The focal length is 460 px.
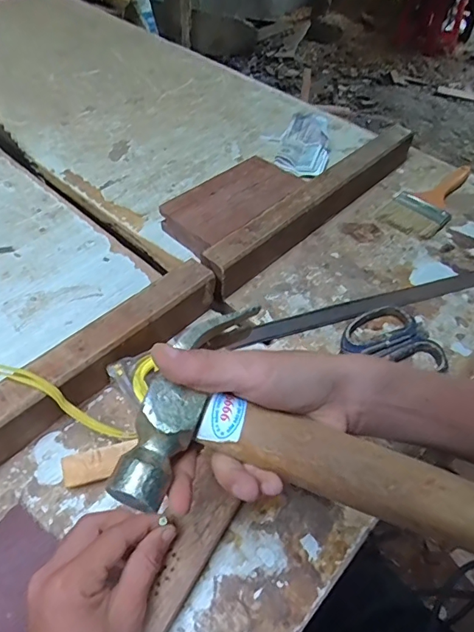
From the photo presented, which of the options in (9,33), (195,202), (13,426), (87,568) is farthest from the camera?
(9,33)

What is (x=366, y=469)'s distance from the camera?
0.756ft

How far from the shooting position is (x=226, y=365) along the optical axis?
22.4 cm

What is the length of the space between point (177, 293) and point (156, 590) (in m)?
0.231

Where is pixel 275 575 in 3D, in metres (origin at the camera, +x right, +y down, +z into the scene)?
(0.026, 0.180, 0.315)

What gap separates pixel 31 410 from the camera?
342 millimetres

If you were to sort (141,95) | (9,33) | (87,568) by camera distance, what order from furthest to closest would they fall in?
(9,33) → (141,95) → (87,568)

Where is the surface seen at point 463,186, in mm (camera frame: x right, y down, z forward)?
(314, -180, 634)

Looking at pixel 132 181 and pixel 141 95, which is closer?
pixel 132 181

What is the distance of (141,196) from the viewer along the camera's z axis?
594 mm

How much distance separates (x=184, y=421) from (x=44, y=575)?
0.128m

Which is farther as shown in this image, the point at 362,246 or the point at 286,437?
the point at 362,246

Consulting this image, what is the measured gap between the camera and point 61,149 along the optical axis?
65.6 cm

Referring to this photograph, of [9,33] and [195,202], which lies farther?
[9,33]

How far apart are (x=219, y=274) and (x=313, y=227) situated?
15.7cm

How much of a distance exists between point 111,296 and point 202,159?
0.287 metres

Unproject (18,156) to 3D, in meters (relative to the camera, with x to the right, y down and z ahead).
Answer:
(-0.304, -0.223, 0.635)

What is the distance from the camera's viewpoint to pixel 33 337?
17.13 inches

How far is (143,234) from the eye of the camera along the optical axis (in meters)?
0.543

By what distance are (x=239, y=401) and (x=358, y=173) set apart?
1.361 feet

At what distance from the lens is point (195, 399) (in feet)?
0.755

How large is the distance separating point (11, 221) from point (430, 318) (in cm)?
48.7

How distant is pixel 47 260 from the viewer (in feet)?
1.654
